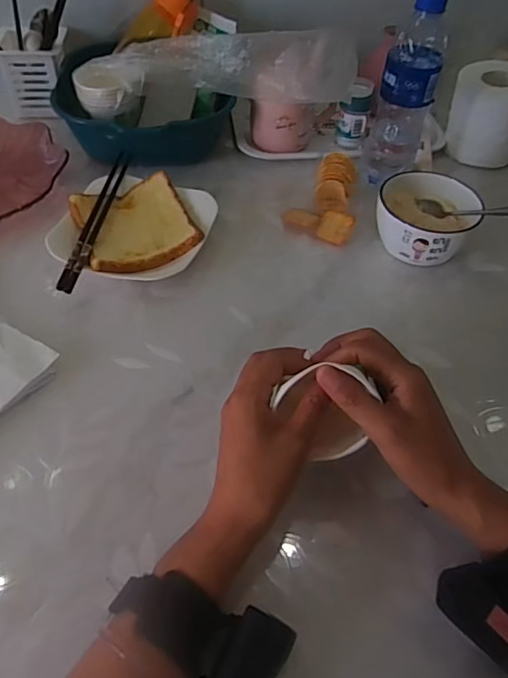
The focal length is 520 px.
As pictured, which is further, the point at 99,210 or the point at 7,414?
the point at 99,210

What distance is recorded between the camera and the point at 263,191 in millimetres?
648

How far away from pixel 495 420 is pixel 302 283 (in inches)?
8.67

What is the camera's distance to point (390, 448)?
343 mm

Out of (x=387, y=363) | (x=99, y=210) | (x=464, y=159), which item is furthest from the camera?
(x=464, y=159)

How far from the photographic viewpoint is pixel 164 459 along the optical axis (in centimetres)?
42.1

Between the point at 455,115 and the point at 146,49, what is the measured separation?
394 millimetres

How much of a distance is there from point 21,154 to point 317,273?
1.358 ft

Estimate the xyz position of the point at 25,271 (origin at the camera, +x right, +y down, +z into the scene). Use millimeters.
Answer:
(-239, -71, 533)

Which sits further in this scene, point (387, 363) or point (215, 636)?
point (387, 363)

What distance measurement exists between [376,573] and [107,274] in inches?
13.87

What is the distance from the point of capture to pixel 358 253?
1.859 feet

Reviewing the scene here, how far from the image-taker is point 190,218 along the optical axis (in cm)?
56.6

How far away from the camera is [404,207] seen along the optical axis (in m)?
0.56

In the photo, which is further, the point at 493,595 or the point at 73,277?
the point at 73,277

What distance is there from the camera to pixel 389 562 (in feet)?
1.28

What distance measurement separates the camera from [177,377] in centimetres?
47.0

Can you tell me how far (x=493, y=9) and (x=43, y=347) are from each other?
763mm

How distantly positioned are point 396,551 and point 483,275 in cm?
30.7

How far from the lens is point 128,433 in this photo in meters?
0.44

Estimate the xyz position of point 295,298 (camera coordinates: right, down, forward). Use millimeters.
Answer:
(43, -43, 531)

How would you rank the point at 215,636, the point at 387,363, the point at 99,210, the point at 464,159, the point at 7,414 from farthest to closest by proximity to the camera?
the point at 464,159 > the point at 99,210 > the point at 7,414 > the point at 387,363 > the point at 215,636

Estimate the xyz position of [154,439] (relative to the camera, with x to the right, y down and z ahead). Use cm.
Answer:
(-8.2, 8.1, 43.3)
